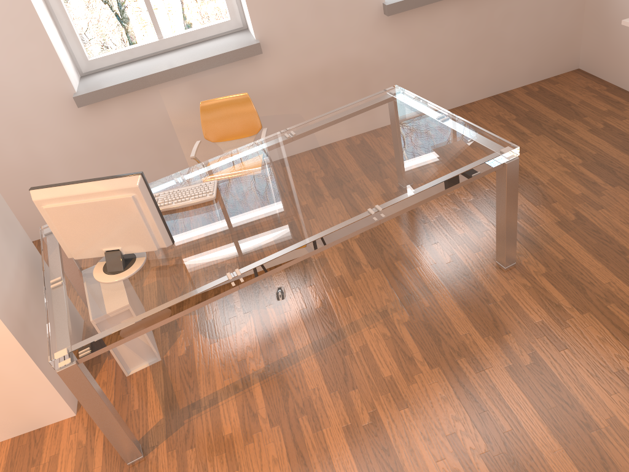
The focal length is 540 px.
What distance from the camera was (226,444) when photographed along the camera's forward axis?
250 centimetres

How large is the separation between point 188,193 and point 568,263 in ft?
6.78

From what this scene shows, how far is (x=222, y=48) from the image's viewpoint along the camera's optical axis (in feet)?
12.8

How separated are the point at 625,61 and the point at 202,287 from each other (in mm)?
3804

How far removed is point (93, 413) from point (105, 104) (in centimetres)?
238

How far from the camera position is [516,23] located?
4356mm

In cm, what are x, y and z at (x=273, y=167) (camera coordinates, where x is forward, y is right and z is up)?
(290, -22, 36)

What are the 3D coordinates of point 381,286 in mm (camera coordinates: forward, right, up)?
(3104, 383, -289)

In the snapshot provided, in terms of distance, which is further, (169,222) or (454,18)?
(454,18)

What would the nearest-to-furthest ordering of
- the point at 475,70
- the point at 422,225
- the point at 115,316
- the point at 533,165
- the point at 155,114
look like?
the point at 115,316, the point at 422,225, the point at 533,165, the point at 155,114, the point at 475,70

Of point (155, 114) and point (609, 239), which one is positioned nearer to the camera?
point (609, 239)

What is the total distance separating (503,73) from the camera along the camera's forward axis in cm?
458

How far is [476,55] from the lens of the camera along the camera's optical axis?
4.42 metres

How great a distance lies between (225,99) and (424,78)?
1.73m

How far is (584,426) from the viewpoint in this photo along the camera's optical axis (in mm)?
2226

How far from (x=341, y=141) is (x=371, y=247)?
2.46 feet

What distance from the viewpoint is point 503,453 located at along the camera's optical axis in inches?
86.9

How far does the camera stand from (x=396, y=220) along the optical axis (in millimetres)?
3559

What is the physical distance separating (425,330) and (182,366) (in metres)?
1.31

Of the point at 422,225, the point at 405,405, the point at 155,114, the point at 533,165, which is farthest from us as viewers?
the point at 155,114

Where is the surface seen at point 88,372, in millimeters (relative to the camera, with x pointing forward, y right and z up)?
(2233, -928, -560)

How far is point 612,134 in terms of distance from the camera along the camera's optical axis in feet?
12.6

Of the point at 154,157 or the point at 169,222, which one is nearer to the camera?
the point at 169,222
